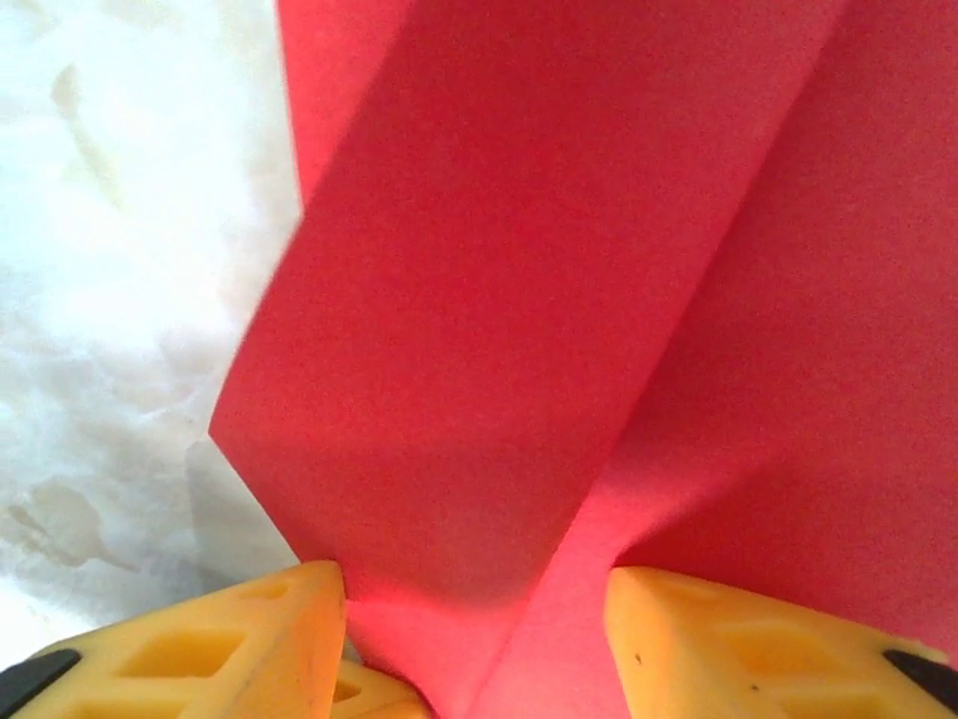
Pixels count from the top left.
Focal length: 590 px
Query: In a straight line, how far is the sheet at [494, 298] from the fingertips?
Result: 47 mm
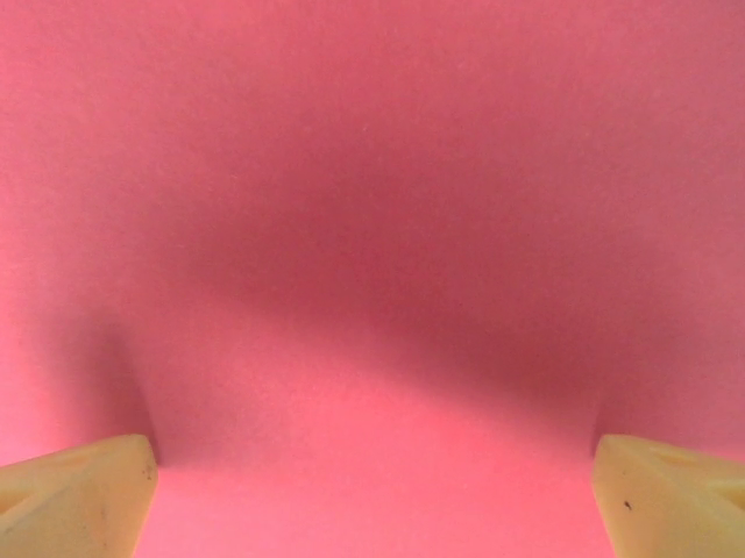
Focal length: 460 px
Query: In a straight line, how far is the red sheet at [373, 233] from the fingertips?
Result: 47 mm
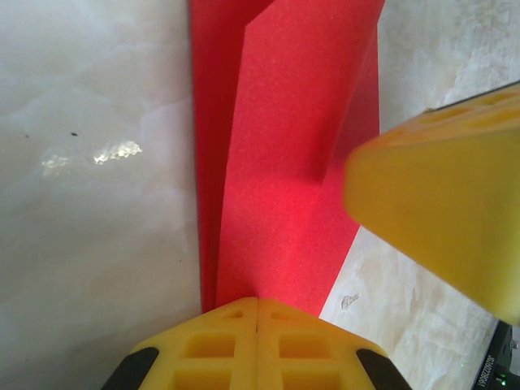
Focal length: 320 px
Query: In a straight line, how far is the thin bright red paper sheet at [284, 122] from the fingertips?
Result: 56 mm
